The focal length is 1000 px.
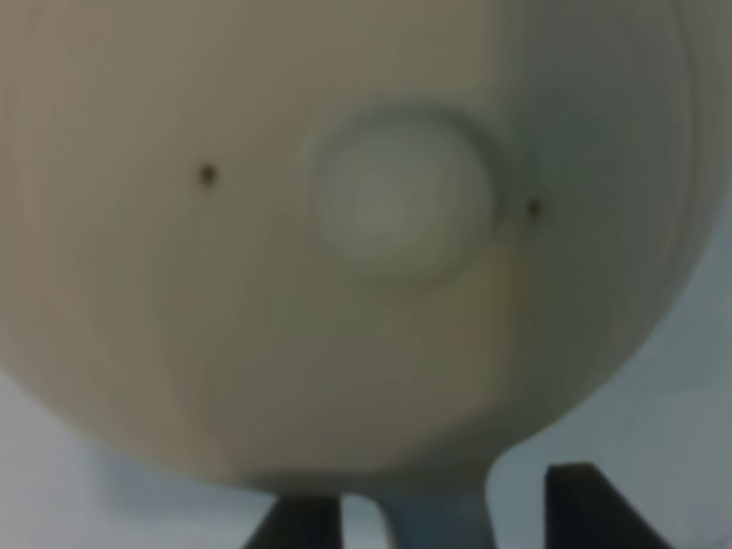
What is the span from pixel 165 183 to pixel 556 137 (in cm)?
3.3

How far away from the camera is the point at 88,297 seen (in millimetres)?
87

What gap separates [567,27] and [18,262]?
50mm

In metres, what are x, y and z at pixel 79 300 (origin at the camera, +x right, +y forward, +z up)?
(-0.024, 0.087, -0.002)

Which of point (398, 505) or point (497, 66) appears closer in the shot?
point (497, 66)

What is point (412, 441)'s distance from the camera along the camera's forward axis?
0.095m

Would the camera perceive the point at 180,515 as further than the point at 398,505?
Yes

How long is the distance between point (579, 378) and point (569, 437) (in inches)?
3.70

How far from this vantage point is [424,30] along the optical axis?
7.9 cm

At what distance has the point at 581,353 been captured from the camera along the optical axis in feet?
0.313

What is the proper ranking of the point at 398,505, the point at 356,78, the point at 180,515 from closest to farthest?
1. the point at 356,78
2. the point at 398,505
3. the point at 180,515

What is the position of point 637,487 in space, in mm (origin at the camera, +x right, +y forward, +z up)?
(52, 194, -41)

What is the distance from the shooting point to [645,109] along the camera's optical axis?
0.292ft

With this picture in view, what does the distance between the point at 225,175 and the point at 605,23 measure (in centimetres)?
3.4

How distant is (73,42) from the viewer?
0.266 feet

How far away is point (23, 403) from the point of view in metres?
0.170

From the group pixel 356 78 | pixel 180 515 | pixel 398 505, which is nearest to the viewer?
pixel 356 78

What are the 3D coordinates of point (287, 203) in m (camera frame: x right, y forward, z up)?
(-0.006, 0.081, 0.006)

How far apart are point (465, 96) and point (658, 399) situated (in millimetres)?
120

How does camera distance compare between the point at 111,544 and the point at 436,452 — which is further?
the point at 111,544

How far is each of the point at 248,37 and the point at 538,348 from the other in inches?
1.52

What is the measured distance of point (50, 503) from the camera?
18.0 cm

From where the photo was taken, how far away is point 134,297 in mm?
86
